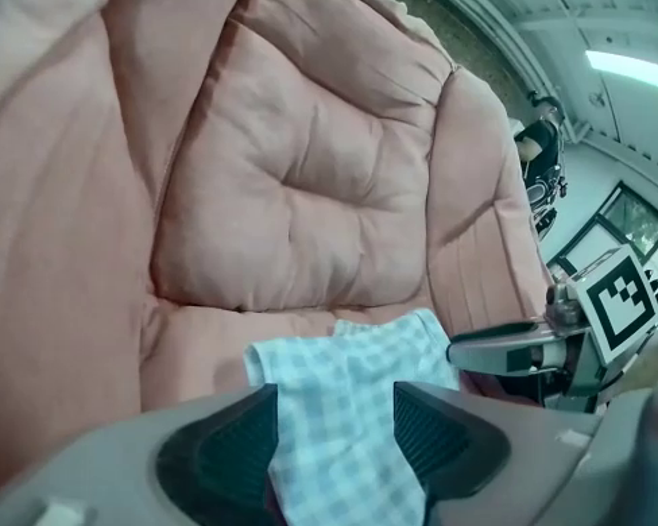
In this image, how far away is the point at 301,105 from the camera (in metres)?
0.239

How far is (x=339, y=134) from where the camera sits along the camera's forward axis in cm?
27.4

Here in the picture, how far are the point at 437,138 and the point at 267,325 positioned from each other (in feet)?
1.343

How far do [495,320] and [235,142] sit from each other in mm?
385

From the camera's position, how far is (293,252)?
0.248 m

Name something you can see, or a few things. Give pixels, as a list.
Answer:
- cloth (349, 376)

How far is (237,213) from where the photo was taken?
206 mm

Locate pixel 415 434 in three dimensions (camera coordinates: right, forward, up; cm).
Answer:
(4.4, 7.8, -8.6)

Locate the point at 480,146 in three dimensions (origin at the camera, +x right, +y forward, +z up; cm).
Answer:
(26.4, 28.9, 21.3)

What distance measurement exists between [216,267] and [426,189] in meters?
0.338

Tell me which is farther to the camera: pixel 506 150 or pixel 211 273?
pixel 506 150

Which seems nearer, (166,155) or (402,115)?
(166,155)

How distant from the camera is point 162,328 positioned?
13.6cm

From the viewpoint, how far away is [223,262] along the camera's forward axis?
19.5cm

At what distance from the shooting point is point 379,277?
0.306 m

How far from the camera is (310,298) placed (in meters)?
0.259

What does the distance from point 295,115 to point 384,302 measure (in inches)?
11.56

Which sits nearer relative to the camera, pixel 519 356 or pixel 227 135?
pixel 519 356
